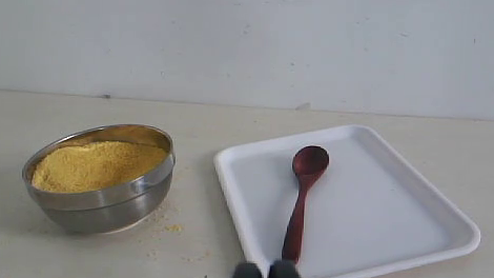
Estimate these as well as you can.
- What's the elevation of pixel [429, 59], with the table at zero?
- Around 7.6 cm
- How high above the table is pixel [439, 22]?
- Around 12.1 cm
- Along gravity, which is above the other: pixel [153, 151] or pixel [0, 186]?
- Pixel [153, 151]
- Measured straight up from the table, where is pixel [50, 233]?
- Around 0.0 cm
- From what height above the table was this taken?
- Around 28.9 cm
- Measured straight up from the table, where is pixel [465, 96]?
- Around 3.0 cm
